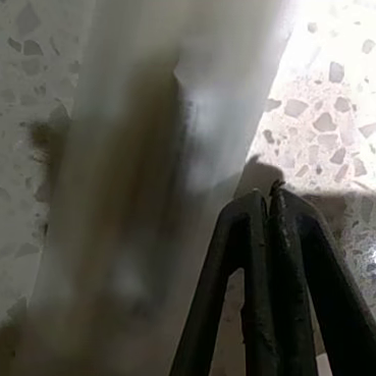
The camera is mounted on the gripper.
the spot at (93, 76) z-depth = 131 mm
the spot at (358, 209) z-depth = 143 mm
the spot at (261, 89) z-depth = 133 mm
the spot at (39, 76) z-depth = 131 mm
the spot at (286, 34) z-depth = 129 mm
